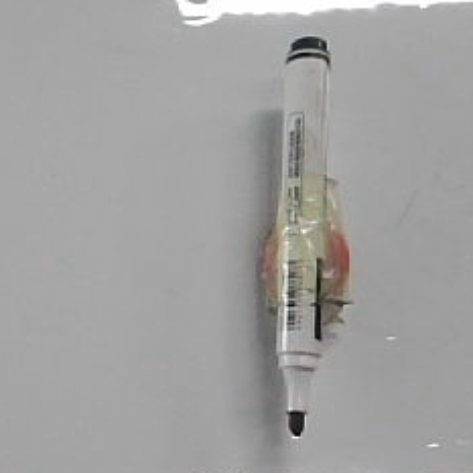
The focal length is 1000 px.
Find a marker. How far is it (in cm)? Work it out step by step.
Position in the image: (305, 258)
Endpoints: (268, 237), (344, 237)
Size in pixels = 344 − 268 = 76 px
True size ≈ 2.6 cm
Depth = focal length × true size ÷ size in pixels = 1000 × 2.6 ÷ 76 = 34.2 cm
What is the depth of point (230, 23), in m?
0.38
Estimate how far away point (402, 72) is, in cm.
37.5
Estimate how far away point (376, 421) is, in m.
0.34
